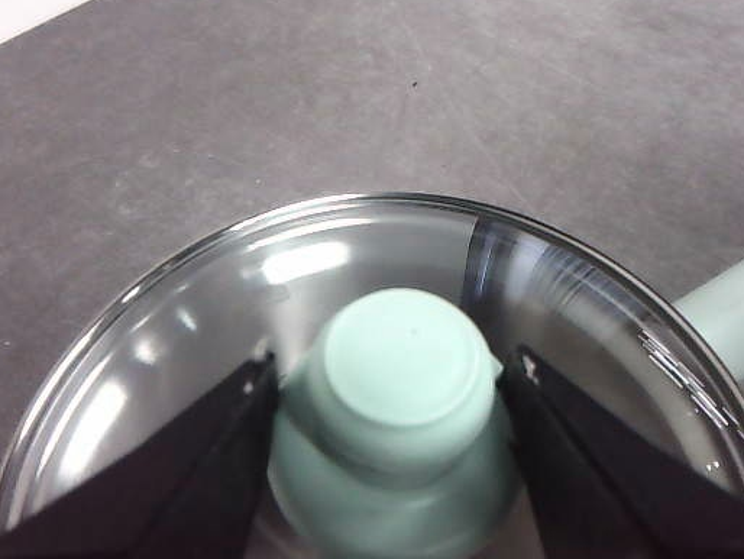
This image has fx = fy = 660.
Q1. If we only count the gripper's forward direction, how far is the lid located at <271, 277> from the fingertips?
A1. Estimated 0.06 meters.

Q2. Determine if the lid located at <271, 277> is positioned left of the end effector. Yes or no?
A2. Yes.

